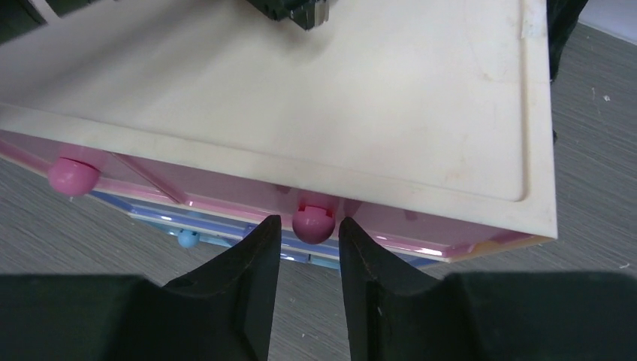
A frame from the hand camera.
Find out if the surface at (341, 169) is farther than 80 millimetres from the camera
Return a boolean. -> true
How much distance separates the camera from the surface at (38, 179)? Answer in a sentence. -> The image puts the surface at (38, 179) at a depth of 350 millimetres.
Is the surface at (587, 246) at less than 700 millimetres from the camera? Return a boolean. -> true
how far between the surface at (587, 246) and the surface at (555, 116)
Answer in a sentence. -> The 3D distance between the surface at (587, 246) and the surface at (555, 116) comes to 154 millimetres.
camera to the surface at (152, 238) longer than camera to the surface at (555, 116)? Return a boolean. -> false
